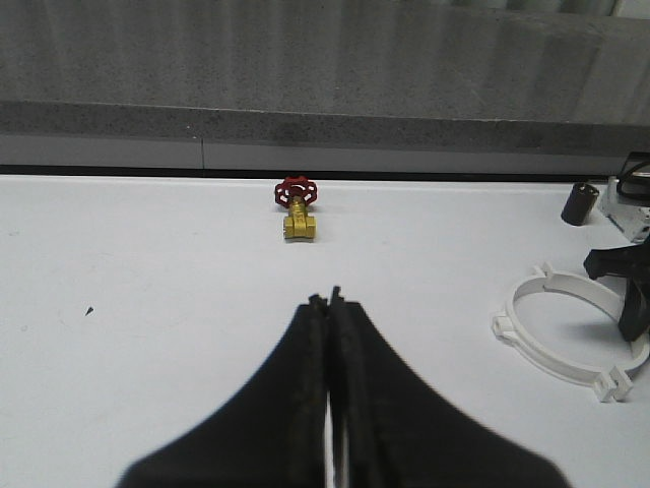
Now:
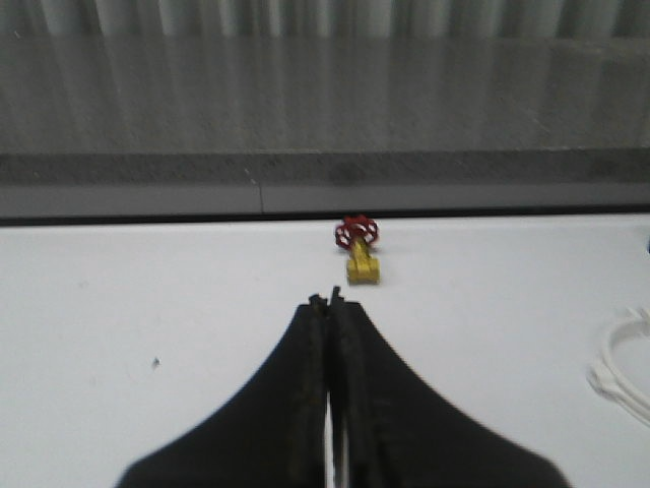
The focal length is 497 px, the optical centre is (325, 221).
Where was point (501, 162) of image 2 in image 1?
[437, 130]
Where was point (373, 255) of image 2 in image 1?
[310, 214]
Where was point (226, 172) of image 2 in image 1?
[167, 127]
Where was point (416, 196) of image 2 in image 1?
[357, 160]
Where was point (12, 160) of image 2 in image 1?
out of view
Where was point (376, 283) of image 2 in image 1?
[312, 240]
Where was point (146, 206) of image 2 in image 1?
[83, 158]
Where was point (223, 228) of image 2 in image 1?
[164, 183]
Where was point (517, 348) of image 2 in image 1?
[436, 303]
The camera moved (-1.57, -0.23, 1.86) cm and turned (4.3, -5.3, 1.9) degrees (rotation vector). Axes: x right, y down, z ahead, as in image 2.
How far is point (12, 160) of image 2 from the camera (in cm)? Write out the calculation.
Same point in image 1: out of view, so can't triangulate
Estimated depth ≈ 58.8 cm
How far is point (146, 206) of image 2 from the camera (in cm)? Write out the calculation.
Same point in image 1: (83, 158)
Lens distortion: small
With the camera's turn undone = (83, 158) rotated by (-4.3, 5.3, -1.9) degrees = (138, 204)
Disparity in x = 138 - 146 = -8 px, too small to triangulate
Estimated depth ≈ 63.1 cm
